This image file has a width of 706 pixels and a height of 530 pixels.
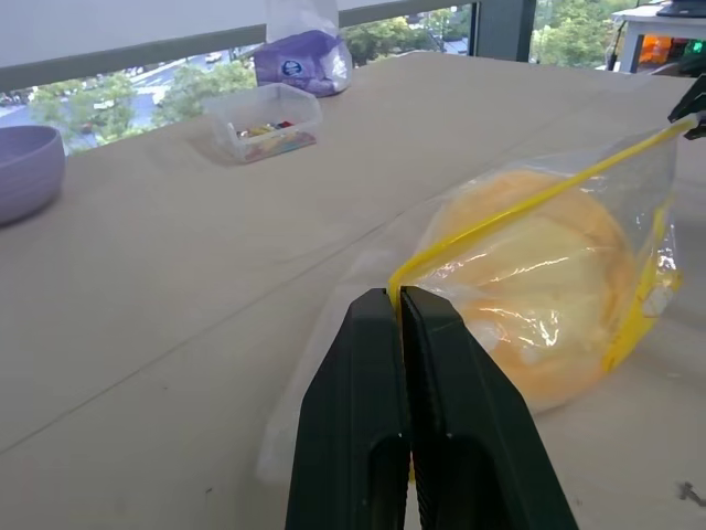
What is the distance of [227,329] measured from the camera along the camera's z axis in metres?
0.23

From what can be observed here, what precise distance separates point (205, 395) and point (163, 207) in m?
0.20

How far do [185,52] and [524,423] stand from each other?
0.75m

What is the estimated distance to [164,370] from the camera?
0.697 feet

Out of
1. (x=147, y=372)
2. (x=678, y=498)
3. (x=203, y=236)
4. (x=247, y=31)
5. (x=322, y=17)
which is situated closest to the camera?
(x=678, y=498)

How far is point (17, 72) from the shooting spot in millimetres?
530

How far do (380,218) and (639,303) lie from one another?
0.581 ft

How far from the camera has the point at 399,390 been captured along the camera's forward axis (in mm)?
65

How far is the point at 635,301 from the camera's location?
6.48 inches

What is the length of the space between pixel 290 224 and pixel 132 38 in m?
0.49

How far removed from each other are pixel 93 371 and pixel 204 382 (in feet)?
0.20

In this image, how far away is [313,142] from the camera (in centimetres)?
43.6

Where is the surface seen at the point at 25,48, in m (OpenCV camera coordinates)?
(-0.399, -0.278, 0.526)

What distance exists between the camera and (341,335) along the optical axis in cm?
7.8

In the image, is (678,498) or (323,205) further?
(323,205)

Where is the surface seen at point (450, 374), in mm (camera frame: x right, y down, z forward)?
(15, 15, 67)

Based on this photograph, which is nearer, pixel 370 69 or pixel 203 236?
pixel 203 236

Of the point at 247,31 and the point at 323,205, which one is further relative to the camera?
the point at 247,31

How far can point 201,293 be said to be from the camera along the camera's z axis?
0.26 m

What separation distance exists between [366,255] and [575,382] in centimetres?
14.6

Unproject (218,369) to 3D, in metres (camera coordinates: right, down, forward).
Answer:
(-0.064, 0.046, 0.210)

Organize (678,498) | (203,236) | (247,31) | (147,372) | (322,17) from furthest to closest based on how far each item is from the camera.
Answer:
(247,31), (322,17), (203,236), (147,372), (678,498)

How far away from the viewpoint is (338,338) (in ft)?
0.25
